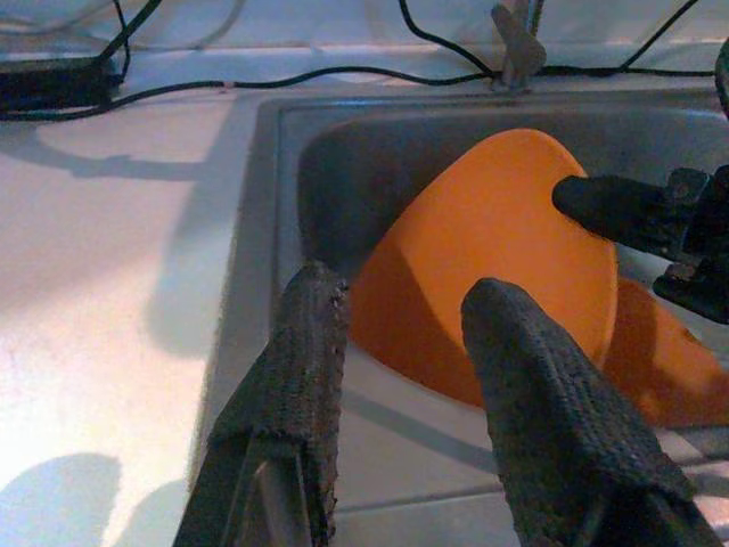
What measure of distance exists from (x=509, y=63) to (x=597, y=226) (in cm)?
27.3

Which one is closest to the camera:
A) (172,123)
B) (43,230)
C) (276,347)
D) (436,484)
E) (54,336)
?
(276,347)

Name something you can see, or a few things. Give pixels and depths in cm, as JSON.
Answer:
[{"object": "standing plate", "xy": [501, 252], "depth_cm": 28.7}]

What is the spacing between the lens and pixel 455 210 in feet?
1.087

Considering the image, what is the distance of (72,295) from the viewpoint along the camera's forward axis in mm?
202

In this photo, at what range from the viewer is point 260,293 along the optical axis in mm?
202

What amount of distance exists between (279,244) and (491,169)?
15.4cm

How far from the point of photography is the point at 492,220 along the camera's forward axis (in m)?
0.299

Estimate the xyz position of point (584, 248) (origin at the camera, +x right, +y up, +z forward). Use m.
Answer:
(0.113, 0.016, 0.239)

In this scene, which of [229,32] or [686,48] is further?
[686,48]

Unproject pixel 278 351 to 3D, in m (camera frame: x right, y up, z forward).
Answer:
(-0.014, -0.011, 0.071)

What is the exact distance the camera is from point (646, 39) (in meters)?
0.509

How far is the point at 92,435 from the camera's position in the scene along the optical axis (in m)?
0.145

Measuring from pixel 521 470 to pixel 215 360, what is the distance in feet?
0.420

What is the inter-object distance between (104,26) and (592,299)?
450mm

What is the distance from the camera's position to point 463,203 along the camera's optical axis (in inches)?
12.82

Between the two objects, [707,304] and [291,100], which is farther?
[291,100]

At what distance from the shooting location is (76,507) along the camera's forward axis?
0.416 ft
